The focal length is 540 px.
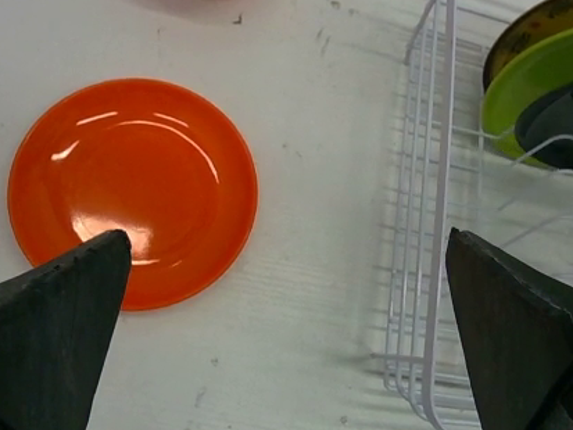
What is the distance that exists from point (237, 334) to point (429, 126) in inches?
8.05

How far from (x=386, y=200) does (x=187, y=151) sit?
0.487ft

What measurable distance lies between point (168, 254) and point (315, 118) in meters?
0.146

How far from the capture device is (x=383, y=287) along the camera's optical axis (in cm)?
38.7

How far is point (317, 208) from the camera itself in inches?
15.27

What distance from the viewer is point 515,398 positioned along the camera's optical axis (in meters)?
0.103

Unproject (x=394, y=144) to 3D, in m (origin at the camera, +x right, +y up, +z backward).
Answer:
(0.084, 0.054, -0.413)

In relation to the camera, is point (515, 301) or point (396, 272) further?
point (396, 272)

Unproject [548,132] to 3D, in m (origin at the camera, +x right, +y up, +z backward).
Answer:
(0.175, 0.055, -0.348)

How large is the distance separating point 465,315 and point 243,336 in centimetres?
24.3

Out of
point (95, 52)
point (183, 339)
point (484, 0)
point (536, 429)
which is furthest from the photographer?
point (484, 0)

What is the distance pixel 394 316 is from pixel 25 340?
314mm

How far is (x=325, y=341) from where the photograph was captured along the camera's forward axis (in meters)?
0.369

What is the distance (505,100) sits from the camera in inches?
14.63

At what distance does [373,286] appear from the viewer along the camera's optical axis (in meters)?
0.385

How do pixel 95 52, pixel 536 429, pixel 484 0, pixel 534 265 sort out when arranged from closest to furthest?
pixel 536 429, pixel 95 52, pixel 534 265, pixel 484 0

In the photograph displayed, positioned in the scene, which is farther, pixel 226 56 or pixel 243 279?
pixel 226 56

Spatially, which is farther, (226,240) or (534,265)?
(534,265)

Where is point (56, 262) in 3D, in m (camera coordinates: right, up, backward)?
(-0.049, -0.010, -0.118)

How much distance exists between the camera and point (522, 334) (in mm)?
100

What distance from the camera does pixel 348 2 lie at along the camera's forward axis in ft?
1.414

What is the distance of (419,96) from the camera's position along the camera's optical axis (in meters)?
0.419

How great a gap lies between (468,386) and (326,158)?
0.626ft
